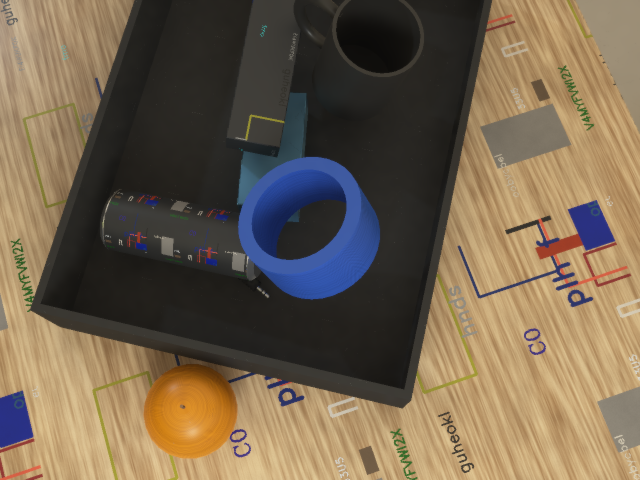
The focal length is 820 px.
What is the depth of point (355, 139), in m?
0.75
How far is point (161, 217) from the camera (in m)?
0.67
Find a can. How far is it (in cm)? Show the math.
Location: (175, 233)
Edges: (176, 263), (189, 203)
Apparent size = √((189 - 176)² + (263 - 203)²) = 61 px
Actual size ≈ 5.0 cm
Depth = focal length × actual size / apparent size = 820 × 5.0 / 61 = 67.2 cm
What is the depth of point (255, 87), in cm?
67.3
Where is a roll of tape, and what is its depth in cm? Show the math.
Location: (286, 201)
Edges: (262, 178), (360, 276)
Apparent size = √((360 - 262)² + (276 - 178)²) = 139 px
Actual size ≈ 10.9 cm
Depth = focal length × actual size / apparent size = 820 × 10.9 / 139 = 64.3 cm
